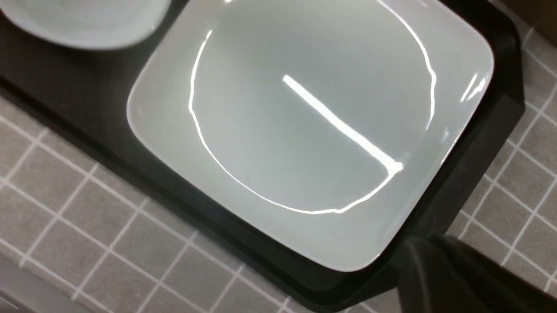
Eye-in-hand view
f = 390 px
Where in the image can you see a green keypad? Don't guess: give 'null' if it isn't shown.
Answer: null
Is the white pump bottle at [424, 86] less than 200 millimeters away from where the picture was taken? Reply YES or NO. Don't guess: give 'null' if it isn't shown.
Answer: null
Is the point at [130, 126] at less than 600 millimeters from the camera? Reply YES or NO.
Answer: YES.
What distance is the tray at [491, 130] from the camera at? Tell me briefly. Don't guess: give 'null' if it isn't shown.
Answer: The tray at [491, 130] sits about 331 millimeters away.
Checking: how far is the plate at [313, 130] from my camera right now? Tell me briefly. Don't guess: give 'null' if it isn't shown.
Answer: Its depth is about 330 millimeters.
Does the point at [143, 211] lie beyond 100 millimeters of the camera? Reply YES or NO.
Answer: YES.
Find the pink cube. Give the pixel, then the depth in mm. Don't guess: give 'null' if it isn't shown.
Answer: null
